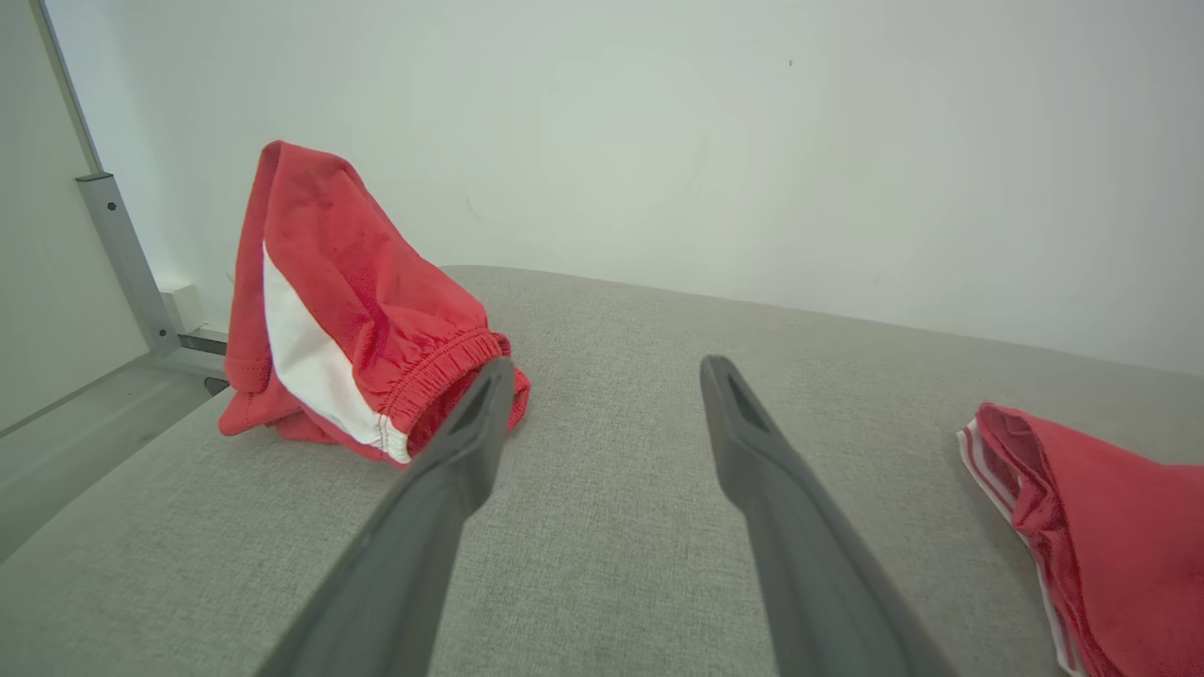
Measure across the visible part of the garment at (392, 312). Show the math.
Real size ≈ 14.1 cm
Edge pixels: (235, 285), (489, 329)
Size in pixels = √((489 - 235)² + (329 - 285)²) = 258 px
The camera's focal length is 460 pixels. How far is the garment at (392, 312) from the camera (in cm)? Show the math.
Distance = focal length · real size / size in pixels = 460 · 14.1 / 258 = 25.1 cm
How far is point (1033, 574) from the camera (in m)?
0.22
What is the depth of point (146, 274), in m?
0.73
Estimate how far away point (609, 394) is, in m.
0.31
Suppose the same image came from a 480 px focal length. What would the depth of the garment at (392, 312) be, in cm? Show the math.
Distance = focal length · real size / size in pixels = 480 · 14.1 / 258 = 26.2 cm
